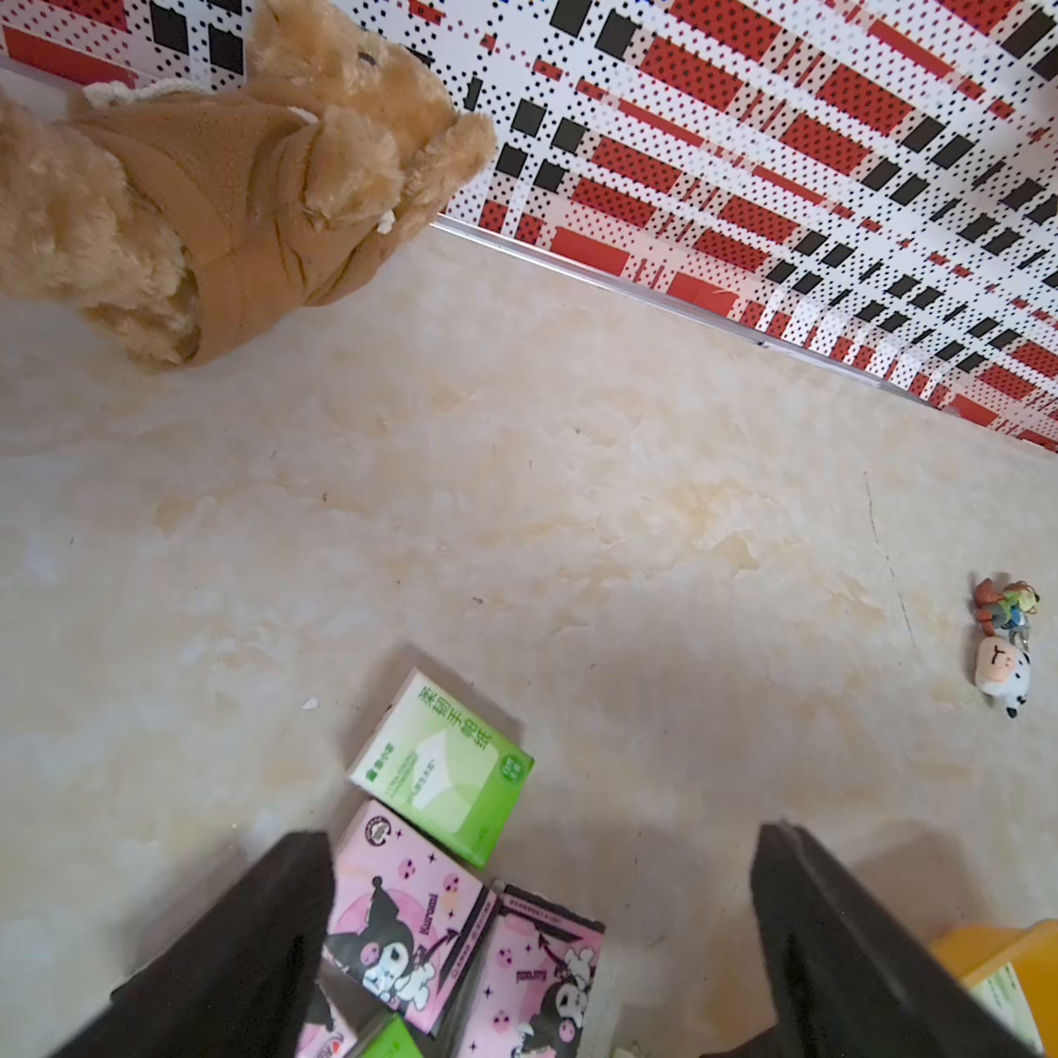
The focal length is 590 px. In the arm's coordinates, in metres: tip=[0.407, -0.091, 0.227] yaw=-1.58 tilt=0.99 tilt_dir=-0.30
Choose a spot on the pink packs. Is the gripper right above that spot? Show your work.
Pink packs: at (398, 924)
Spot straight below the gripper: (359, 845)
Offset right in the picture ~ 0.018 m
Offset up in the picture ~ -0.028 m
Picture right, in the arm's axes = (cos(yaw), sin(yaw)) = (cos(-1.58), sin(-1.58)) = (-0.009, -1.000)
Picture up, in the arm's axes = (-sin(yaw), cos(yaw)) = (1.000, -0.009)
Move = offset right * picture right + offset up * picture up = 0.018 * (-0.009, -1.000) + (-0.028) * (1.000, -0.009) = (-0.028, -0.018) m
New position = tip + move = (0.407, -0.091) + (-0.028, -0.018) = (0.379, -0.109) m
Distance to move = sqrt((-0.028)**2 + (-0.018)**2) = 0.033 m
Lined up (within 0.02 m)? 0.033 >= 0.02, so no
